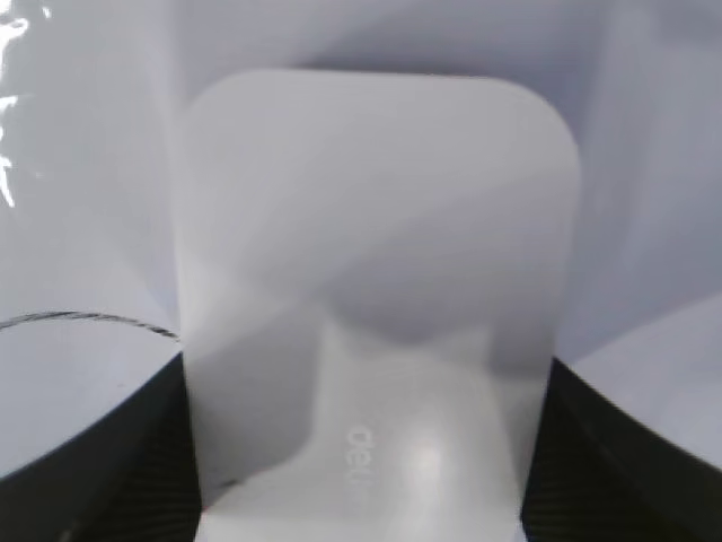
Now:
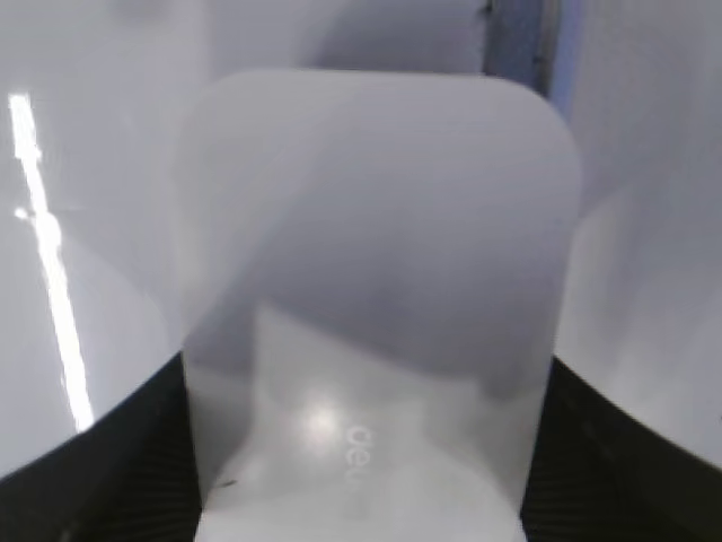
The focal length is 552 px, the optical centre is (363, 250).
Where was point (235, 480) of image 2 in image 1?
moved
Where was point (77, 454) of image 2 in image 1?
on the gripper
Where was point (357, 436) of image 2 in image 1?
moved
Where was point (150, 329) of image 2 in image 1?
[649, 343]
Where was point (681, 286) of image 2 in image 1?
out of view
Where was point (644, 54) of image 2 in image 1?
out of view
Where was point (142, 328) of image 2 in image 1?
[643, 339]
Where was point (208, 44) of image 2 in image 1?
out of view
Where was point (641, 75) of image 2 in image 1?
out of view
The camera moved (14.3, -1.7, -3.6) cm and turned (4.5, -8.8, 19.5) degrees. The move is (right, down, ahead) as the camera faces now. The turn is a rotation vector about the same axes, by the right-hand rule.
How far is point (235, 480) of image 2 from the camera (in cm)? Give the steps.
In image 1: it moved, so can't triangulate
Depth by eye ≈ 10.5 cm
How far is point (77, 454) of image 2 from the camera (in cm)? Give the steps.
In image 1: it moves with the camera, so can't triangulate
Depth by eye ≈ 7.5 cm
